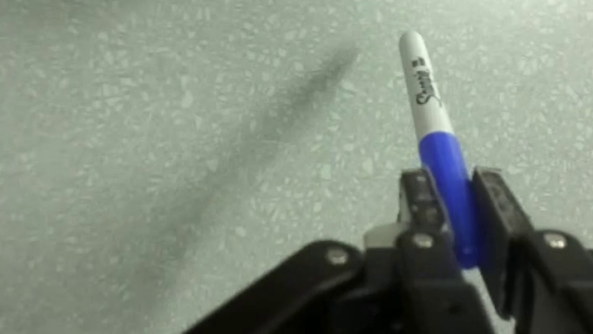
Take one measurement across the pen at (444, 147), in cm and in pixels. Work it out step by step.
Actual size ≈ 1.2 cm
Edges: (420, 156), (458, 143)
Size in pixels = √((458 − 420)² + (156 − 143)²) = 40 px
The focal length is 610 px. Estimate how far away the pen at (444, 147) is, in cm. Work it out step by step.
Depth = focal length × actual size ÷ size in pixels = 610 × 1.2 ÷ 40 = 18.3 cm
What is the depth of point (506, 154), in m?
0.32
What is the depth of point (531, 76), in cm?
31.1
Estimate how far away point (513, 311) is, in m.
0.14
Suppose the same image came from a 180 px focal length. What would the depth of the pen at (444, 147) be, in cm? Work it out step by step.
Depth = focal length × actual size ÷ size in pixels = 180 × 1.2 ÷ 40 = 5.4 cm
